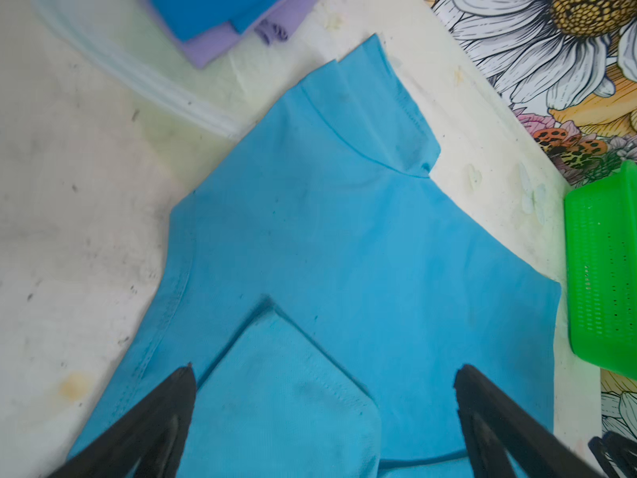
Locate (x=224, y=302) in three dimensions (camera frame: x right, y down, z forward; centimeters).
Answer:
(-6.3, 4.0, 18.4)

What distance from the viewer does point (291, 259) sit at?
0.212 metres

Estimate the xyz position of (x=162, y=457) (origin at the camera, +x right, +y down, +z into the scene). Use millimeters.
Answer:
(-46, 61, 84)

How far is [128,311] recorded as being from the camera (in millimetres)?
159

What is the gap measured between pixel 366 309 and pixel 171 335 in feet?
0.504

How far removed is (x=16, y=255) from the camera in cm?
13.8

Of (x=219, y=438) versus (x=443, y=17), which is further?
(x=443, y=17)

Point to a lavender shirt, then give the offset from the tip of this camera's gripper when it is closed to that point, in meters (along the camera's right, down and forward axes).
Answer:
[210,48], offset (-0.075, -0.168, 0.084)

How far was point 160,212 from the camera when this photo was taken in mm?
171

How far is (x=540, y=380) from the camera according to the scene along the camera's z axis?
1.320 feet

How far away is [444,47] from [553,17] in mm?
150

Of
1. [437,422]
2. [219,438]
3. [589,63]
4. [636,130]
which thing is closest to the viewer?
[219,438]

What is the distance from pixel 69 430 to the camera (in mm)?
143

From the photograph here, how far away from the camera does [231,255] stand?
7.37 inches

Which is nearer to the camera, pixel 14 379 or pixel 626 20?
pixel 14 379

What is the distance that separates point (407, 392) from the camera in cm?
26.1

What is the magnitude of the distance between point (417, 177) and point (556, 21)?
1.017 feet

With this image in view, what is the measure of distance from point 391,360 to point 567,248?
49.3cm
